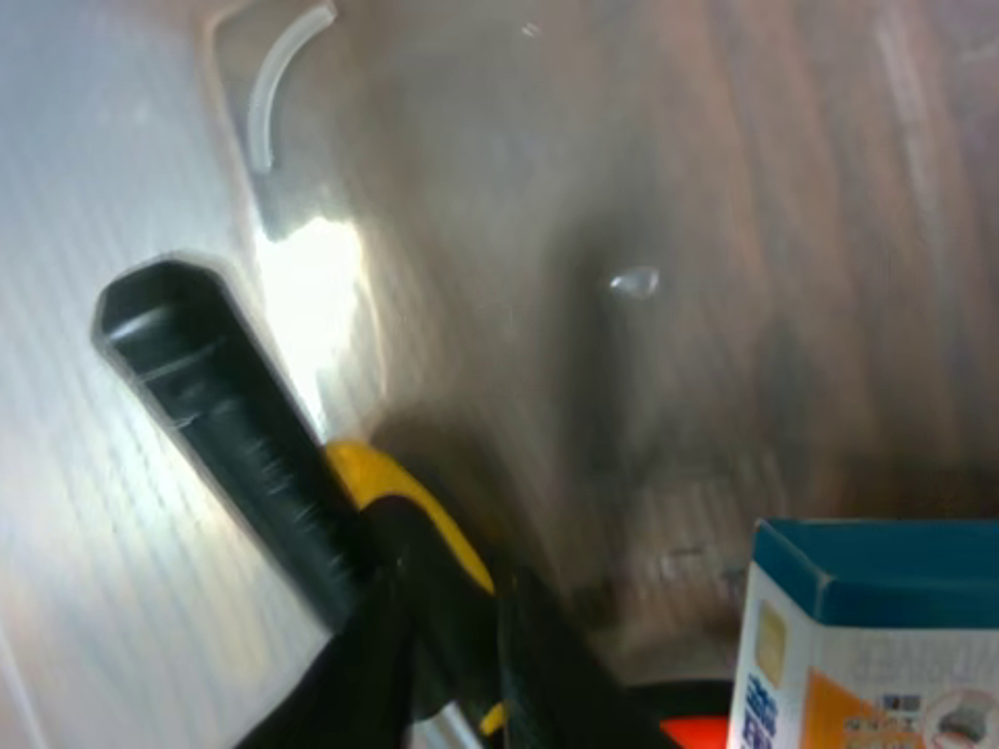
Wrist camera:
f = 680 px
### Gripper needs to face the box at (933, 631). What's the shift across and up/down, in inches?
2.8 inches to the right / 0.2 inches down

